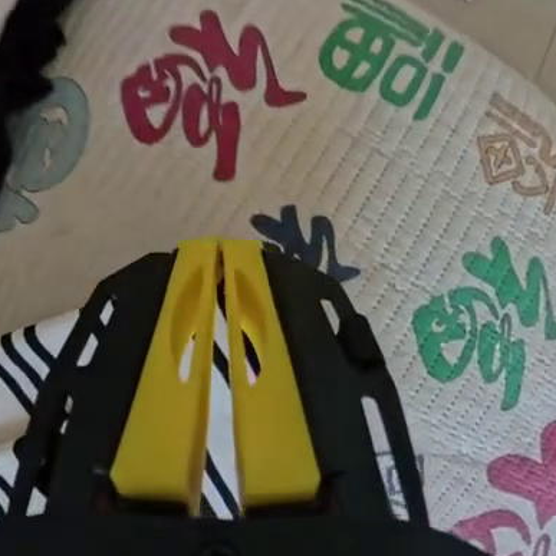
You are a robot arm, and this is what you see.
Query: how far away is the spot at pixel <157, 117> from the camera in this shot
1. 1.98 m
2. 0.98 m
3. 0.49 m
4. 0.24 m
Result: 4
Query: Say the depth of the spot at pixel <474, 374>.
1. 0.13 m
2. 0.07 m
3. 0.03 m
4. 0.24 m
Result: 4
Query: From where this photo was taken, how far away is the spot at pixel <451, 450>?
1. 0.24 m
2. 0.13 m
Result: 1
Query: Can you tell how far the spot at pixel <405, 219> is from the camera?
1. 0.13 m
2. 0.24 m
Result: 2
